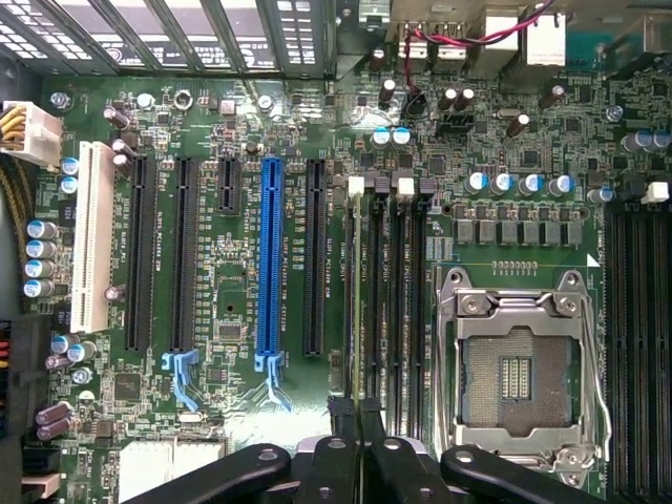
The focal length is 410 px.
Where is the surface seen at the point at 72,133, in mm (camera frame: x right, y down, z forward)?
(-128, -60, 200)

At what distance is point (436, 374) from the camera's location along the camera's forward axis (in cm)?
19.4

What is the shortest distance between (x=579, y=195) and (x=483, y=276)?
6.2 cm

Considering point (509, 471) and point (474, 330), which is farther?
point (474, 330)

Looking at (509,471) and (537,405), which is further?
(537,405)

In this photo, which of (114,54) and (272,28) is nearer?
(272,28)

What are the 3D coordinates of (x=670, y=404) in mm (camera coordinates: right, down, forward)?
(159, 70, 194)

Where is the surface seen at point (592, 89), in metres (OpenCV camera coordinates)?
(0.128, -0.083, 0.204)

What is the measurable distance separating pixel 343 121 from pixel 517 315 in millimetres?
123

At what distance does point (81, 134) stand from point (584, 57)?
248 millimetres

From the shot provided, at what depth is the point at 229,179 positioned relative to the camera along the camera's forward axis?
0.194m

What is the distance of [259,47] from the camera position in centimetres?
17.7

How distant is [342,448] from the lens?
3.82 inches

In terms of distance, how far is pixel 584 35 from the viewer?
0.623ft

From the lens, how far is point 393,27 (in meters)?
0.188

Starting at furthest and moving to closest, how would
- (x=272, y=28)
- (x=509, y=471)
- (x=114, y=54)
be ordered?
(x=114, y=54)
(x=272, y=28)
(x=509, y=471)

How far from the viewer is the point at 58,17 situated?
159 millimetres

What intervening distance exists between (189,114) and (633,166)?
22.0 cm

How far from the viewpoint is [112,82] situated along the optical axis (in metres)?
0.202

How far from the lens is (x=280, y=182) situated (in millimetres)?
194

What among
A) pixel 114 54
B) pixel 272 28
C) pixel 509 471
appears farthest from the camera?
pixel 114 54

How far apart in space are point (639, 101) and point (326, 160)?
16.0cm

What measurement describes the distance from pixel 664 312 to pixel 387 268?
13.4 centimetres
